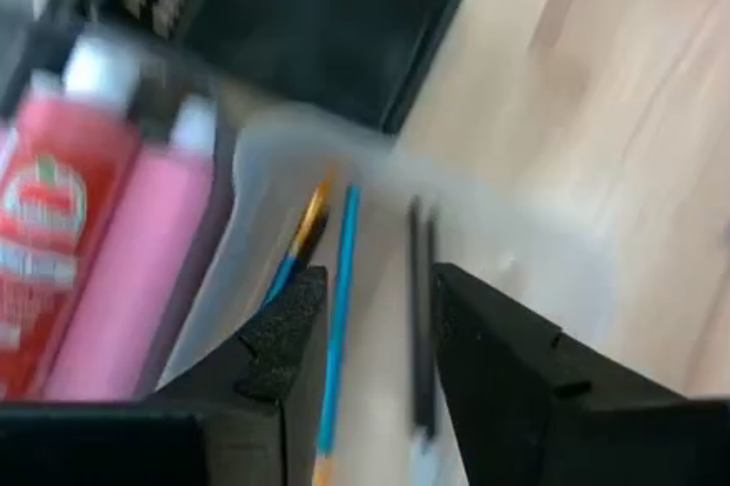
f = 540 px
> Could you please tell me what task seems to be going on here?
Possibly picking up a paintbrush
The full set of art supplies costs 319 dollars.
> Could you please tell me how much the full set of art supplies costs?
319 dollars
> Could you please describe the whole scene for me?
Two dark gripper fingers reach over a translucent plastic container holding several slim items, including a blue stick and what looks like a paintbrush. Red and pink bottles with white caps lie to the left, and a dark object sits near the top. The surface underneath looks like light wood.
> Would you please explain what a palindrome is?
A palindrome is a word or phrase that reads the same forwards and backwards, such as "level".
> Which way is the pink bottle @ column 133, row 279 from the fingertips, left or right, and how far? Measure in centimeters.
9.3 centimetres to the left
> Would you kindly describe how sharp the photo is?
Quite blurry overall
